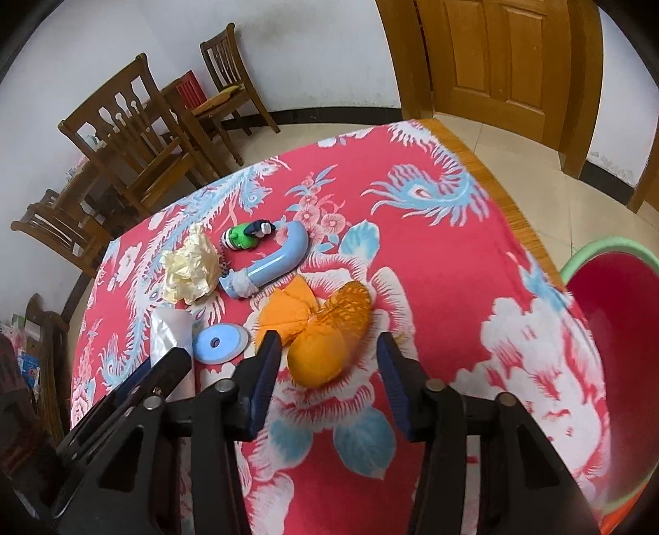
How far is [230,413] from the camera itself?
0.069 m

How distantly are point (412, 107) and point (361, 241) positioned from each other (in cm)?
125.8

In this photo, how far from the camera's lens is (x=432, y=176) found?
190 millimetres

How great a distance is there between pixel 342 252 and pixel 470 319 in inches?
3.73

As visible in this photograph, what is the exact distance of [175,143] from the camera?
82.8 centimetres

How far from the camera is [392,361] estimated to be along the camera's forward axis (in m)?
0.090

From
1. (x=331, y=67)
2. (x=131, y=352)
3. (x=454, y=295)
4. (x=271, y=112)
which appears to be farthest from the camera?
(x=271, y=112)

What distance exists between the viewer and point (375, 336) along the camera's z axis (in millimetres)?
138

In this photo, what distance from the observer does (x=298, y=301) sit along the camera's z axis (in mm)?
146

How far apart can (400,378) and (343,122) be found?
5.333ft

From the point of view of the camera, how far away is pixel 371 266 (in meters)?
0.162

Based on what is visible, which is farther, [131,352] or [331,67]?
[331,67]

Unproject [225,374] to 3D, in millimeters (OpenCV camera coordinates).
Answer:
(-68, 69, 152)

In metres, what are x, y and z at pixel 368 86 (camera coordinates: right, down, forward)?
(0.219, -0.997, 1.071)

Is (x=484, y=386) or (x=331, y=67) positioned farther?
(x=331, y=67)

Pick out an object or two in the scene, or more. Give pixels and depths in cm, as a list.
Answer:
- tube (274, 264): 16.9 cm
- orange wrapper (319, 329): 12.2 cm

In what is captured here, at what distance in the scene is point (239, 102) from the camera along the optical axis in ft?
4.140

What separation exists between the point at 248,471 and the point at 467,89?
62.91 inches
